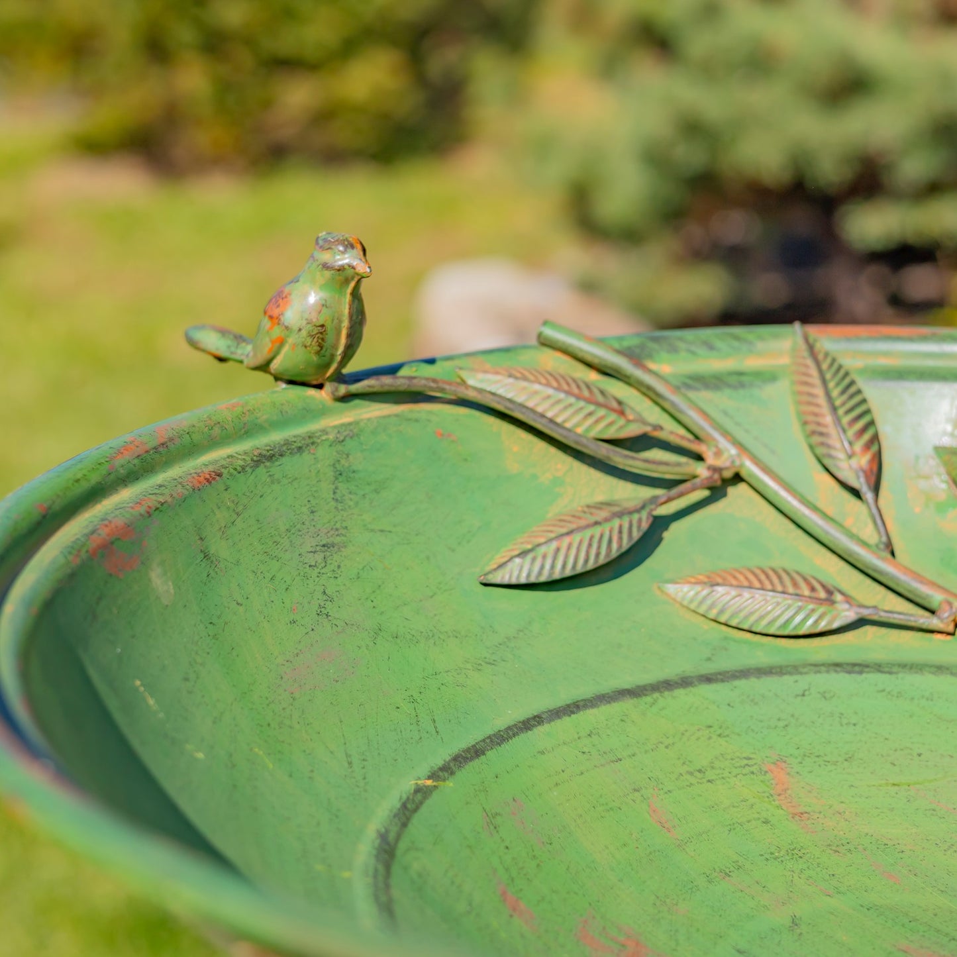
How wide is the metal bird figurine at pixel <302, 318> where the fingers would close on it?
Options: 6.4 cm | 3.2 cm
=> 3.2 cm
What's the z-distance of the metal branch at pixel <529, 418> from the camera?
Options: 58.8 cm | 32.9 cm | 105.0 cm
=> 58.8 cm
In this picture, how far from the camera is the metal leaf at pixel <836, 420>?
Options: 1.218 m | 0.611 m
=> 0.611 m
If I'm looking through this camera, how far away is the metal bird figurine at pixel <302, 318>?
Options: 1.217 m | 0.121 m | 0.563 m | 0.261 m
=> 0.563 m
